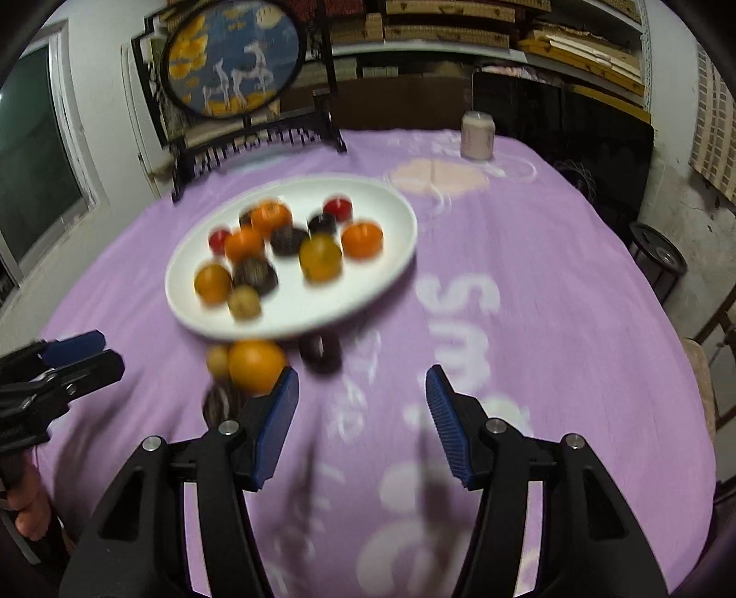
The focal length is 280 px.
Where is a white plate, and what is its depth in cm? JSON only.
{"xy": [297, 308], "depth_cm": 22.5}
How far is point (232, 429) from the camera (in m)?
0.07
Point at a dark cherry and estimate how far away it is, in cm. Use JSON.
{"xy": [320, 352], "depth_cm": 17.8}
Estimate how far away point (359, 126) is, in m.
1.07
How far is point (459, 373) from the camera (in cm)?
17.8
